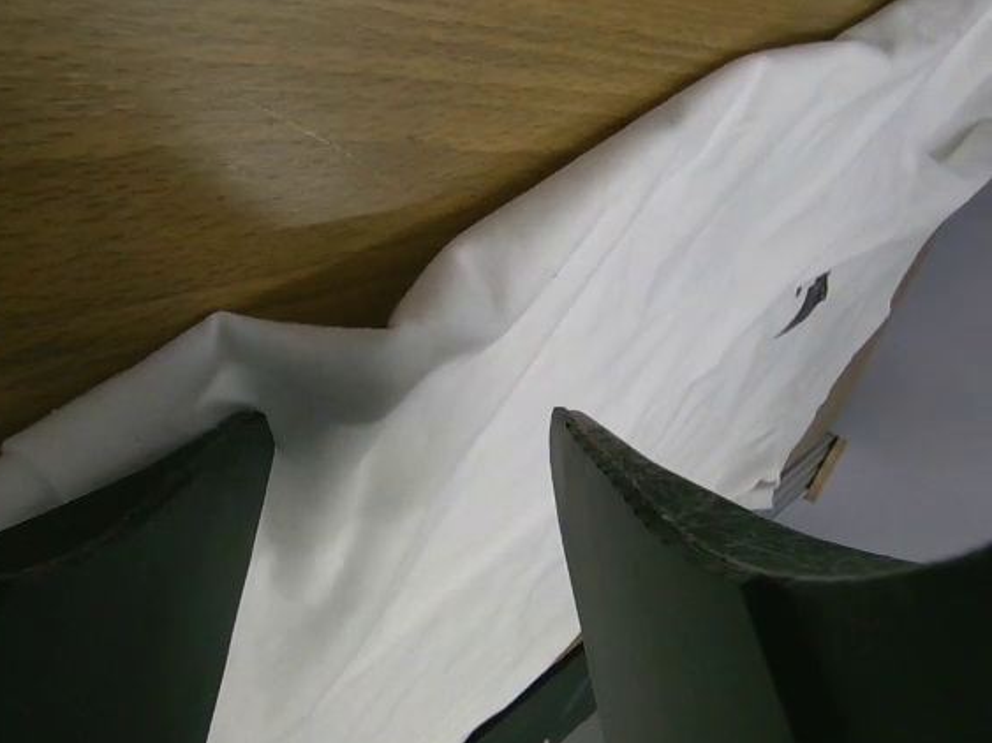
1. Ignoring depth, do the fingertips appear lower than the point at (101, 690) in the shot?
No.
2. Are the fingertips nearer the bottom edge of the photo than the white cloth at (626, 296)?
Yes.
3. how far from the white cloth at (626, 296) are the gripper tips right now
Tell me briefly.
Around 11.2 cm, I'd say.
